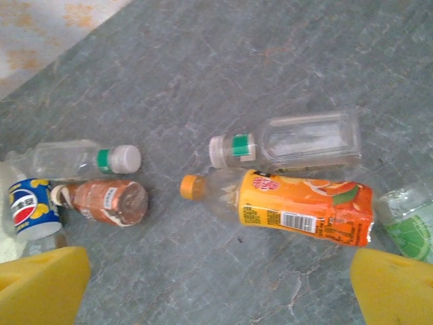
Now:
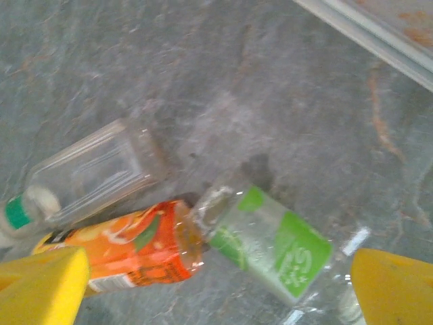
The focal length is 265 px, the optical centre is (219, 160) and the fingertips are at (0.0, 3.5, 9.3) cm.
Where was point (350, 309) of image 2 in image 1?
out of view
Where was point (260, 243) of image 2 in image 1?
out of view
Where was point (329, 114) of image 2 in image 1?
out of view
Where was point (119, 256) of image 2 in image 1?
[318, 203]
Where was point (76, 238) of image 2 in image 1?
[280, 179]
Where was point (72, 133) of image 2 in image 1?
[283, 108]
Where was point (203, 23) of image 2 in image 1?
[429, 63]
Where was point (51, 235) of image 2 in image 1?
[256, 170]
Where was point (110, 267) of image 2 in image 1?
[308, 207]
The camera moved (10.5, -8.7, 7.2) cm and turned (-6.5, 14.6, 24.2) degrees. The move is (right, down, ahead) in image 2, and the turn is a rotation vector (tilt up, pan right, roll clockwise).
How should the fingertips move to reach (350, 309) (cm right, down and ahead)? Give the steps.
Same point in image 1: out of view, so can't triangulate
Depth ≈ 20.9 cm
Right of the camera ≈ 10.4 cm
Down from the camera ≈ 11.9 cm
From the fingertips = (right, down, depth) - fingertips = (10.4, 11.9, 20.9) - (0.0, 3.5, 9.3) = (10.4, 8.4, 11.6) cm
Is that point where the fingertips would close? no
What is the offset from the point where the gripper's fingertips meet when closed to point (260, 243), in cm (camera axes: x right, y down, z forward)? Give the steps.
Same point in image 1: out of view, so can't triangulate
Depth ≈ 18.3 cm
Right of the camera = (x - centre x) * depth / focal length = (260 - 219) * 18.3 / 265 = 2.8 cm
Down from the camera = (y - centre y) * depth / focal length = (243 - 160) * 18.3 / 265 = 5.7 cm
From the fingertips = (right, down, depth) - fingertips = (2.8, 5.7, 18.3) - (0.0, 3.5, 9.3) = (2.8, 2.2, 9.0) cm
Is that point where the fingertips would close? no
